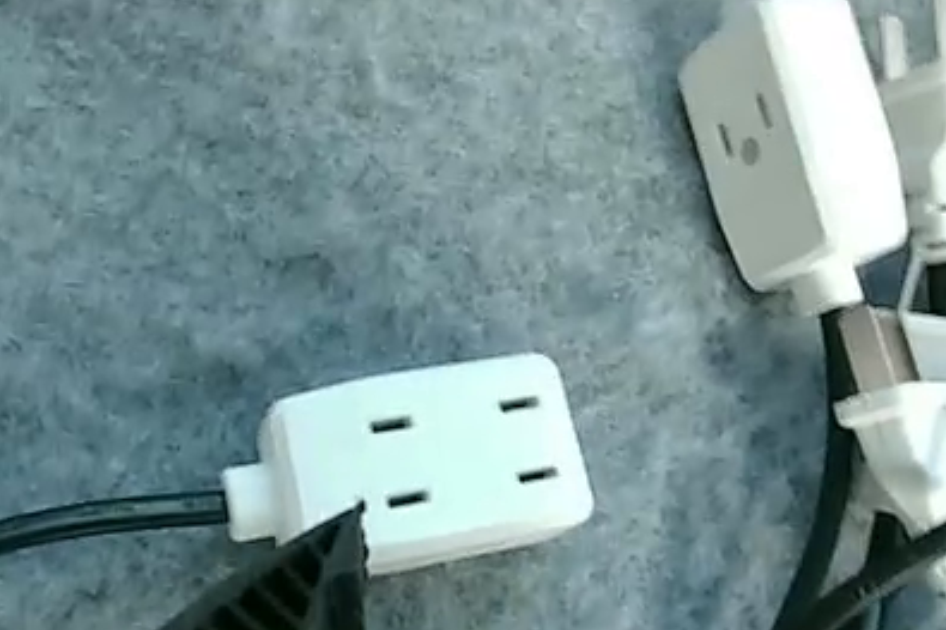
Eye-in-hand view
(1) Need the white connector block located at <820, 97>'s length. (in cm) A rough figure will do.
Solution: 6
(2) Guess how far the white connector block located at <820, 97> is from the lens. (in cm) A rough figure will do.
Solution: 19
